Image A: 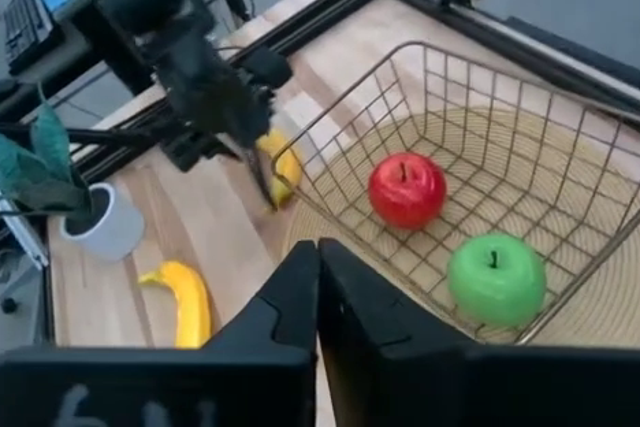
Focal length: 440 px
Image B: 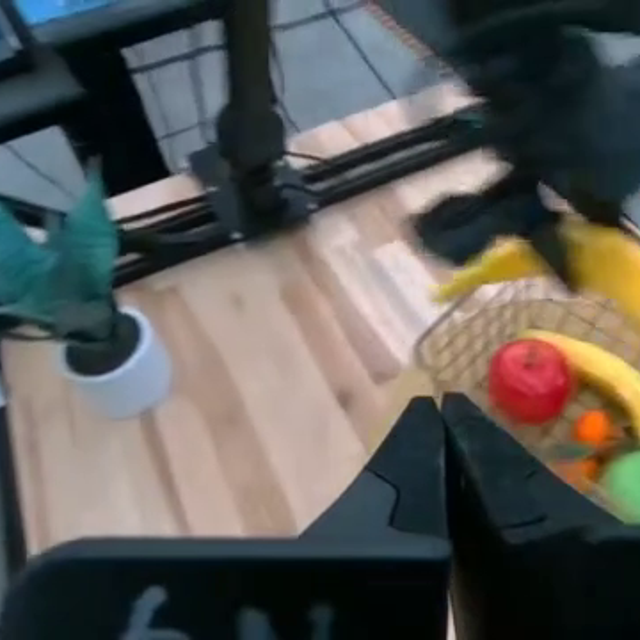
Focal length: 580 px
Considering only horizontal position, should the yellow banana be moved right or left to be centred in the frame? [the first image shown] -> right
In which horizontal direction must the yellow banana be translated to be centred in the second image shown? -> left
